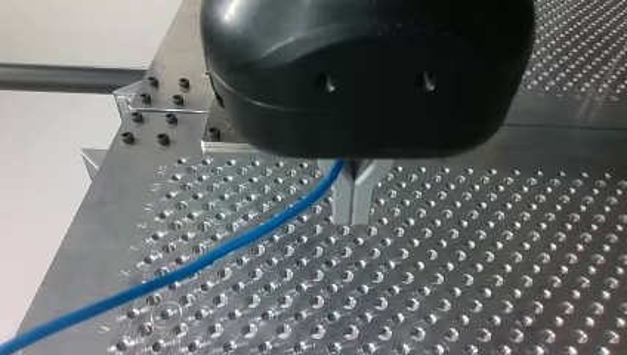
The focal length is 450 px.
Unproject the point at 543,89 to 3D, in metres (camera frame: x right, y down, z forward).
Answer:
(0.240, -0.109, 0.482)

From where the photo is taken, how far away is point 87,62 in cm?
52.5

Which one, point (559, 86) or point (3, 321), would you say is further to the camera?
point (559, 86)

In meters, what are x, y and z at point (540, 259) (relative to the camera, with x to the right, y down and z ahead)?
(0.155, 0.048, 0.316)

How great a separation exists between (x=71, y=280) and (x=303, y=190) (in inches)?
6.65

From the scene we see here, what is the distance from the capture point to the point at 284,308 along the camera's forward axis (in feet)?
0.907

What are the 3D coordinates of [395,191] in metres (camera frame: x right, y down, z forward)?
(0.061, 0.000, 0.356)

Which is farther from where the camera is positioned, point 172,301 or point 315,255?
point 315,255

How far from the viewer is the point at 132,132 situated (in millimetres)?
390

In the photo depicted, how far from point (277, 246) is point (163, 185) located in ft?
0.350

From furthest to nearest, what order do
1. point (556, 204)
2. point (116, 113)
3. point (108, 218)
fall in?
point (116, 113) → point (556, 204) → point (108, 218)

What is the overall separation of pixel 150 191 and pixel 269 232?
0.100m

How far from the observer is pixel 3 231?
33.9cm

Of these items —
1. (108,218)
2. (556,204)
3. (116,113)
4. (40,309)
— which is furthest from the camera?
(116,113)

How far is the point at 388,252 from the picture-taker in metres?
0.313

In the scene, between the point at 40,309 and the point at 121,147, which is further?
the point at 121,147

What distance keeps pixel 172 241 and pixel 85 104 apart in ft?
0.843

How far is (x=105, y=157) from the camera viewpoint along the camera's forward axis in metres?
0.366

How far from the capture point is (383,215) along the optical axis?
1.109ft

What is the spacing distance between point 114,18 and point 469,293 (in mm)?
524

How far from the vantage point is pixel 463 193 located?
14.17 inches

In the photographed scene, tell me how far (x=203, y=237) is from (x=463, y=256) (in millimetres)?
182

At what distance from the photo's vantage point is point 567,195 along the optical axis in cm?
36.5
